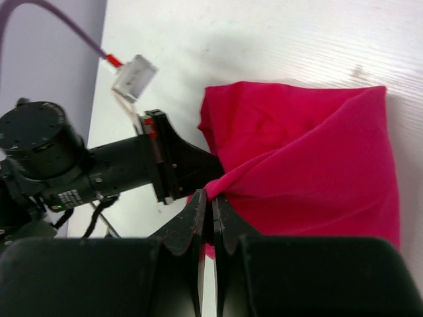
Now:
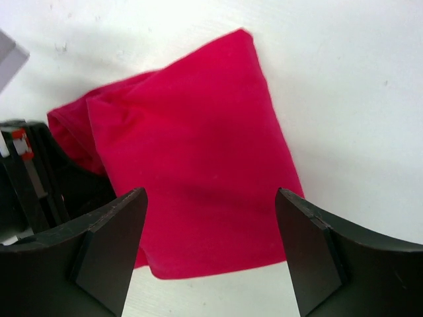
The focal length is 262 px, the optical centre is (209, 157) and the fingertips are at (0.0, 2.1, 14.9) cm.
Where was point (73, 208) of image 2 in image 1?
[181, 174]
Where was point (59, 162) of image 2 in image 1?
[173, 141]
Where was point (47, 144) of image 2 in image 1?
[167, 129]
